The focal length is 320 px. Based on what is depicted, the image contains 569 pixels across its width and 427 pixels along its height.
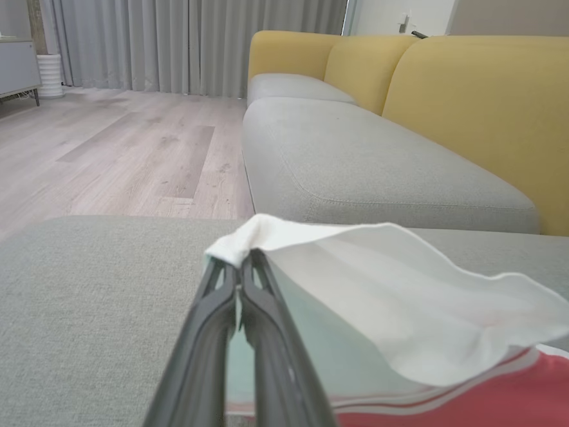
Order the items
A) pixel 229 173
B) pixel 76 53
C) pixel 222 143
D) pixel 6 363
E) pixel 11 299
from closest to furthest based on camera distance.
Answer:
pixel 6 363 < pixel 11 299 < pixel 229 173 < pixel 222 143 < pixel 76 53

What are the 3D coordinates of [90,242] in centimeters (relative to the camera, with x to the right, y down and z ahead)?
(-22.4, 3.3, 33.4)

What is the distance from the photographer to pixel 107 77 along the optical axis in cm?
322.7

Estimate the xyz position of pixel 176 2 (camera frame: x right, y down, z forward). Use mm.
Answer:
(-1069, -2119, 3028)

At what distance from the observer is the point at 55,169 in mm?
1323

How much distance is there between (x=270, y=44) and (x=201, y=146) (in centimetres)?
130.8

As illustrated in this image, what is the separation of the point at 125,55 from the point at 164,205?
287.2 cm

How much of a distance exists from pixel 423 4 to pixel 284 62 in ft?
3.542

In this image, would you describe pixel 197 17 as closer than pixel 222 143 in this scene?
No

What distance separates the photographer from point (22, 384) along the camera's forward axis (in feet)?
0.588

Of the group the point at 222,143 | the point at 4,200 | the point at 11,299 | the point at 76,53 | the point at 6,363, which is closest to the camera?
the point at 6,363

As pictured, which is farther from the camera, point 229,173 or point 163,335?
point 229,173

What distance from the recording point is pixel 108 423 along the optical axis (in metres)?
0.171

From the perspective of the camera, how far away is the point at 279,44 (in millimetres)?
2614

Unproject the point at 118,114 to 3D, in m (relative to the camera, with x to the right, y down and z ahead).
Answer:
(-1.306, -0.789, 2.325)

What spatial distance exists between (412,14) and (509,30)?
2.887 ft

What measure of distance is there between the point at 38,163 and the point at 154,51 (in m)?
2.377

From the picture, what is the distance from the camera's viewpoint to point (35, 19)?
2364mm

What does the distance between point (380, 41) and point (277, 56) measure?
1.093 metres

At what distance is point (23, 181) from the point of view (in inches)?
46.48

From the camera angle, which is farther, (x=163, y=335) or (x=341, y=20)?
(x=341, y=20)

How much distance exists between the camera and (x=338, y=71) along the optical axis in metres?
2.350

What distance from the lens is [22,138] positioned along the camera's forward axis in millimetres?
1625
